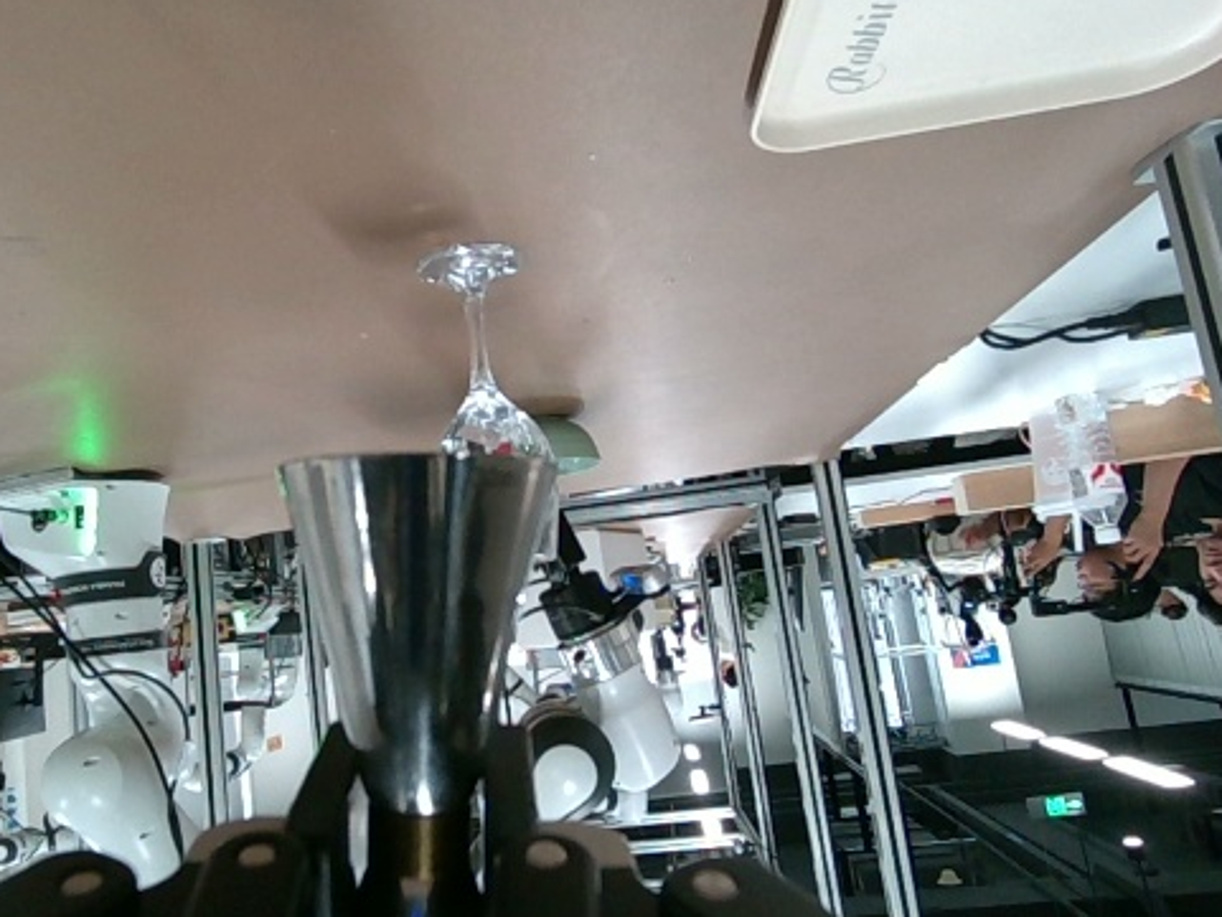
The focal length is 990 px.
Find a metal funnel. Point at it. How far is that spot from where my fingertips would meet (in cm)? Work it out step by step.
Where the fingertips would meet: pixel (423, 817), depth ≈ 16.4 cm
Metal funnel: pixel (417, 542), depth ≈ 12.5 cm
Forward = object depth − fingertip depth = 12.5 − 16.4 = -3.9 cm
Right of the fingertips ≈ 0.2 cm
Down from the fingertips ≈ -5.0 cm
Total distance = √(forward² + right² + down²) = √((-3.9)² + 0.2² + (-5.0)²) = 6.3 cm
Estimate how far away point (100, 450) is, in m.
1.04
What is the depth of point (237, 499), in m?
1.46
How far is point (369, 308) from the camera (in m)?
0.70
